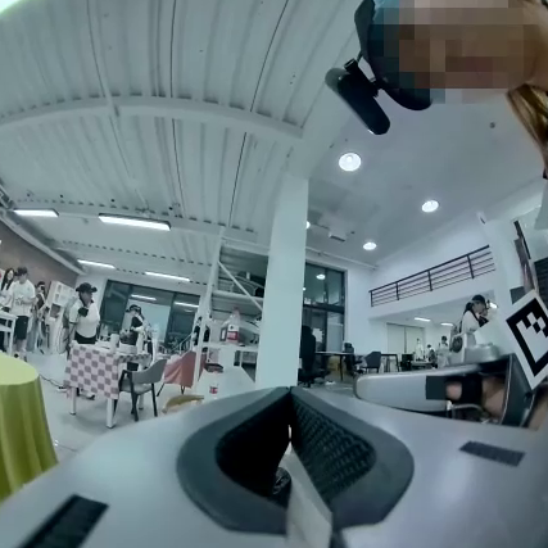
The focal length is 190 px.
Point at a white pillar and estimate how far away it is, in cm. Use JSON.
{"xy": [279, 340], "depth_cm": 134.6}
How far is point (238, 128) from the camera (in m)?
1.332
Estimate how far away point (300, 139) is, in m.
1.423
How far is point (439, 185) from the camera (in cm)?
394.3
